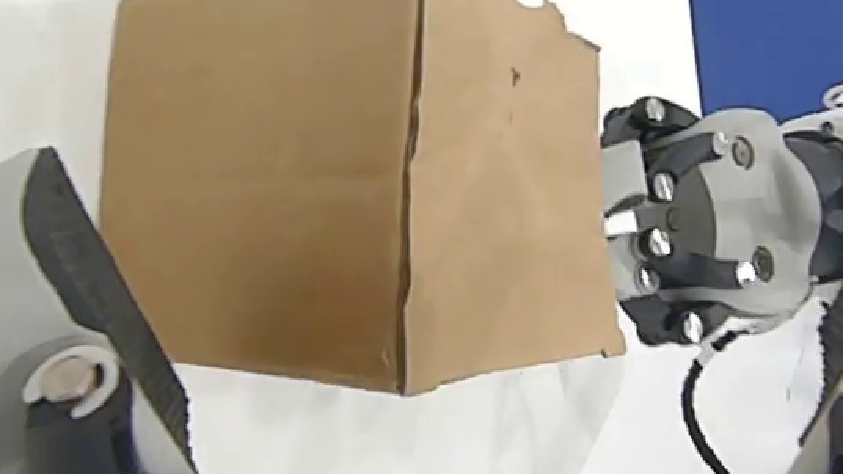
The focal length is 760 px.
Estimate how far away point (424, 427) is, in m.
0.272
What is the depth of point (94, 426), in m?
0.071
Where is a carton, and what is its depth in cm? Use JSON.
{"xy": [343, 182], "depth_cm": 13.2}
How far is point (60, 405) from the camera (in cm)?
7.2
